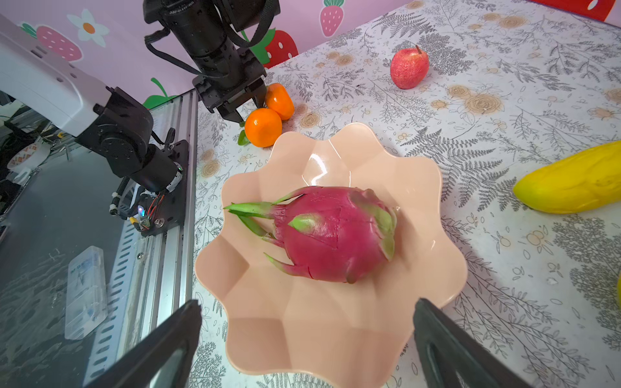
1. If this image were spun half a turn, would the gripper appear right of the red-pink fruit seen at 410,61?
yes
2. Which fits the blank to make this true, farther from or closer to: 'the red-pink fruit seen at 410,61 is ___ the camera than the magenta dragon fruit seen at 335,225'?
farther from
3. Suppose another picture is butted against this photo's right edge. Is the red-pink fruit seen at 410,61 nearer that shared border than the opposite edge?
yes
